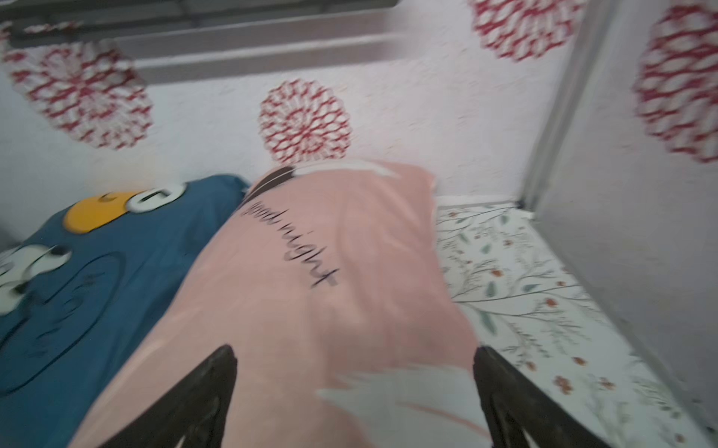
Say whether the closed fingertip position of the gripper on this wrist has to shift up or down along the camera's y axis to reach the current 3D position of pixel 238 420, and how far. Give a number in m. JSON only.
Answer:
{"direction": "down", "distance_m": 0.071}

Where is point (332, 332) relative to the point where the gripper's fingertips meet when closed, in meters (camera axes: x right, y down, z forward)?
(-0.020, 0.034, 0.107)

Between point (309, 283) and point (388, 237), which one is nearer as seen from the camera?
point (309, 283)

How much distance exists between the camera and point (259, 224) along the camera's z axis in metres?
0.309

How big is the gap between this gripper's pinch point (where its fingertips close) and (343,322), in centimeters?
11.6

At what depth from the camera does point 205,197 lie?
1.535 ft

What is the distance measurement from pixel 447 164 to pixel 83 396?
591 millimetres

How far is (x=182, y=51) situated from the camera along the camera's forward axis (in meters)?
0.408

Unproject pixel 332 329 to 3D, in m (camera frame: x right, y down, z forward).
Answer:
(-0.019, 0.083, 0.204)

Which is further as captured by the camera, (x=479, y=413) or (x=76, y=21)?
(x=76, y=21)

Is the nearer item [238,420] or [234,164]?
[238,420]

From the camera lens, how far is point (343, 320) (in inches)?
8.20

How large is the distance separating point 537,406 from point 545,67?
0.506 metres

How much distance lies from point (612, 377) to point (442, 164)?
1.215 ft

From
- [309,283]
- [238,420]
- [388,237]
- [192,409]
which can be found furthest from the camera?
[388,237]

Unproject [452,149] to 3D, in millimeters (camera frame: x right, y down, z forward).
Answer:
(189, -129, 490)

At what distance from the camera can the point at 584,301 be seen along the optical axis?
34.6cm

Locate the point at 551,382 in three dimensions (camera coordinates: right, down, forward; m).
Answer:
(0.219, 0.171, 0.282)

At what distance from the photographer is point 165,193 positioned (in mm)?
496

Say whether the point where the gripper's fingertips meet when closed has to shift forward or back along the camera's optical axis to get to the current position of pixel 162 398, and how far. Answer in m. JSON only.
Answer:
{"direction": "back", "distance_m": 0.027}

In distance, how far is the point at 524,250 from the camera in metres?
0.423

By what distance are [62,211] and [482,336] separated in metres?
0.796

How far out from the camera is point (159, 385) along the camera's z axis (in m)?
0.182

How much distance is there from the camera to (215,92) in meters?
0.444

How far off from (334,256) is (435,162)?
34.0 cm

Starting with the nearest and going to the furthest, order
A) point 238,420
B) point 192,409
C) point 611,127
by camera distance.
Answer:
point 192,409 < point 238,420 < point 611,127

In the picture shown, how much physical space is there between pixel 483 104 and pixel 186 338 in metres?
0.514
